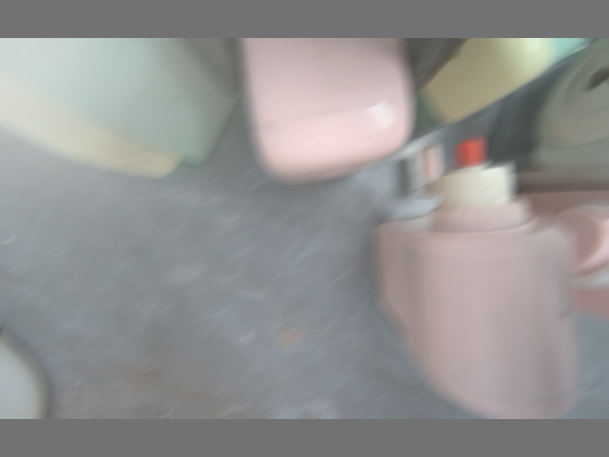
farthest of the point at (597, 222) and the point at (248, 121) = The point at (248, 121).
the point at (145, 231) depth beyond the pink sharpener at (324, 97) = 8.6 cm.
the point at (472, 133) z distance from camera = 14.8 cm.
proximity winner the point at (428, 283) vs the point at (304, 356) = The point at (428, 283).
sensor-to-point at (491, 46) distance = 7.7 cm.
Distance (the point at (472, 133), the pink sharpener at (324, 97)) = 13.3 cm.
